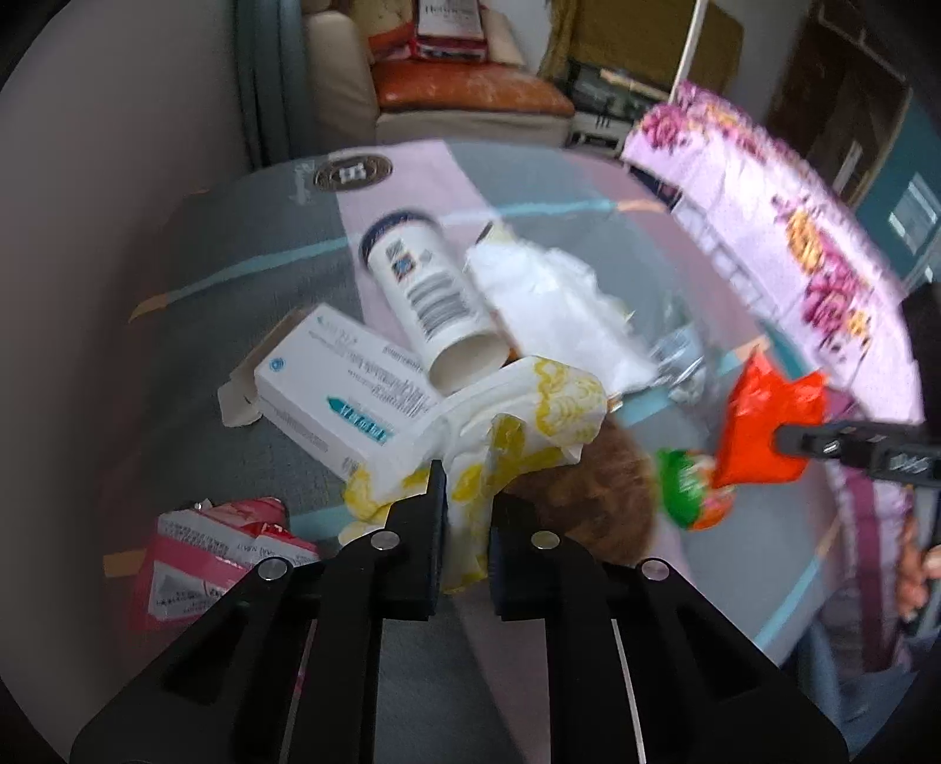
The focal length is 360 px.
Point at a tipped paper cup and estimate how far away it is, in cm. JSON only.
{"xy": [430, 294], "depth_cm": 16.8}
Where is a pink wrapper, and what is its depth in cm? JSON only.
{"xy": [206, 559], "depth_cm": 11.5}
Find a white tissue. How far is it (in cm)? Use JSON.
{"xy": [559, 312], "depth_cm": 21.1}
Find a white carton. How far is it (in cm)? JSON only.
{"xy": [336, 388], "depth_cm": 18.0}
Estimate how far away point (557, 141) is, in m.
1.00
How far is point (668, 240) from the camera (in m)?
0.33
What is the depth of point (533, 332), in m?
0.21
